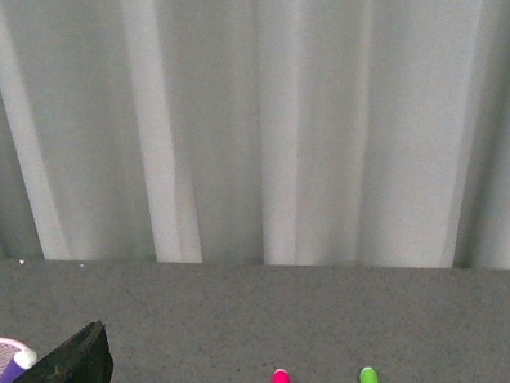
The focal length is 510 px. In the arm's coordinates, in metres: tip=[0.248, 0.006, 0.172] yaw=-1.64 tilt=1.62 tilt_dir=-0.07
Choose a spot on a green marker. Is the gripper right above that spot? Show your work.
Green marker: pixel (368, 381)
Spot straight below the gripper: below the image
Gap right in the image ≈ 0.072 m
Gap up in the image ≈ 0.271 m
Image right, in the arm's axes = (cos(yaw), sin(yaw)) = (cos(-1.64), sin(-1.64)) = (-0.069, -0.998)
Image up, in the arm's axes = (-sin(yaw), cos(yaw)) = (0.998, -0.069)
Move = gap right × image right + gap up × image up = 0.072 × (-0.069, -0.998) + 0.271 × (0.998, -0.069) = (0.265, -0.091) m
Target = tip + move = (0.248, 0.006) + (0.265, -0.091) = (0.513, -0.085) m
Distance to move = √(0.265² + (-0.091)²) = 0.280 m
Lined up (within 0.02 m)? 0.280 ≥ 0.02, so no
